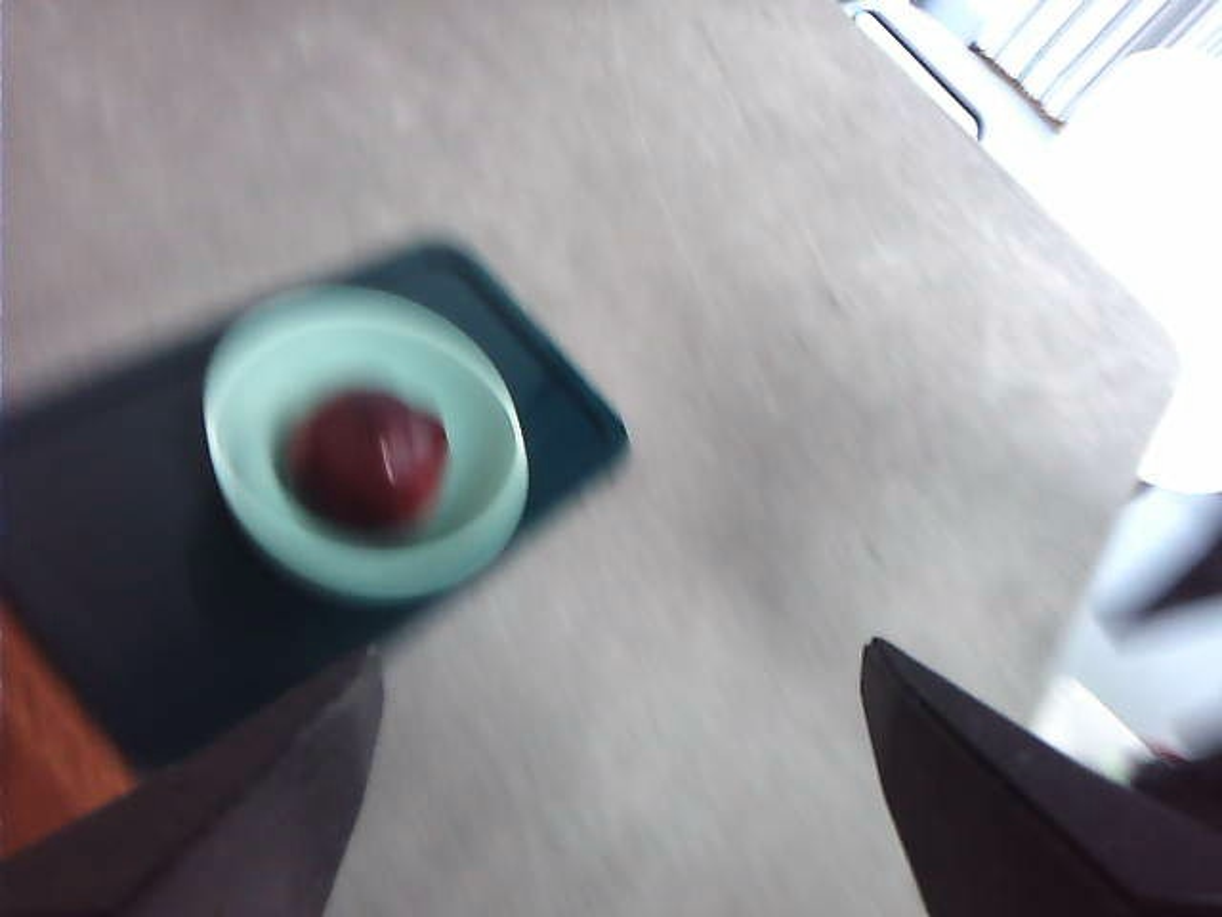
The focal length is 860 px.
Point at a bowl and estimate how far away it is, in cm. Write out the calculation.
Location: (260, 405)
Endpoints: (217, 478), (511, 405)
Span in pixels = √((511 − 217)² + (478 − 405)²) = 303 px
Real span ≈ 12.6 cm
Distance from the camera = focal length × real span ÷ span in pixels = 860 × 12.6 ÷ 303 = 35.8 cm
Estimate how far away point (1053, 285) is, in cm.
77.6
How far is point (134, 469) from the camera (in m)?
0.353
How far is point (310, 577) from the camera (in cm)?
32.9
